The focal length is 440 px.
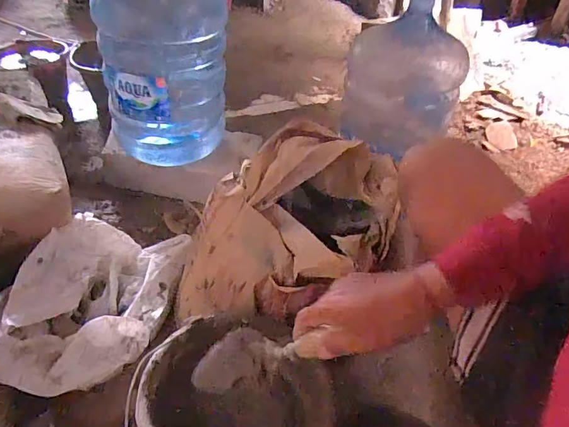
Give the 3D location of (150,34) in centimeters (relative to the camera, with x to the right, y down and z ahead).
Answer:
(-22.6, -30.2, 72.4)

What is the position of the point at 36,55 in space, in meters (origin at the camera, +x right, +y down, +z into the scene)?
(-0.735, -0.467, 1.253)

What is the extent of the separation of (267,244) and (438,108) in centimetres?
55.7

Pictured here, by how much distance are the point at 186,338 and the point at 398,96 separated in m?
0.659

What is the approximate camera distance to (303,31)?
1693 mm

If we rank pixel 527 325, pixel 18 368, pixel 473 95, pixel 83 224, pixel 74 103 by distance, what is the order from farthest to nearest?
pixel 473 95, pixel 74 103, pixel 83 224, pixel 18 368, pixel 527 325

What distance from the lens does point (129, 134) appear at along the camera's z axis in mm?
894

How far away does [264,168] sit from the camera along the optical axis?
677mm

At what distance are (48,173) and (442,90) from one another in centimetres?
78.3

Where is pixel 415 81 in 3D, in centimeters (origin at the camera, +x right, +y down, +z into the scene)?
(26.9, -27.2, 91.6)

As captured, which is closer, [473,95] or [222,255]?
[222,255]

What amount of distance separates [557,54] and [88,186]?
5.890 ft

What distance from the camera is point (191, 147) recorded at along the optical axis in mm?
937

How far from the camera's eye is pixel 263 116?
1.331m

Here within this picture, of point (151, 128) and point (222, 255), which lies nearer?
point (222, 255)

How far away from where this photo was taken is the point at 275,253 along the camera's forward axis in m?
0.628

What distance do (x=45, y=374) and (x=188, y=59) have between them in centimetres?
57.2

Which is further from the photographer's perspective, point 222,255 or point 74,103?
point 74,103

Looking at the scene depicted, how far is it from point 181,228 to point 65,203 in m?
0.287

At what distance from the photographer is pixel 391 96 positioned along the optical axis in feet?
3.046

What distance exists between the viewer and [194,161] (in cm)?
94.9

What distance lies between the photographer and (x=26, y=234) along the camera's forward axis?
2.216 feet

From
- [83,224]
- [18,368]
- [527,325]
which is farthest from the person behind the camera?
[83,224]
